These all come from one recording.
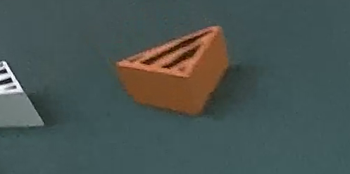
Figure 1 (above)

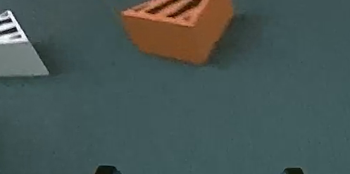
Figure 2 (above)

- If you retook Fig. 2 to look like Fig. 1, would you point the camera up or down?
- up
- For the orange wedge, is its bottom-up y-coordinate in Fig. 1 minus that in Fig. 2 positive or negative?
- negative
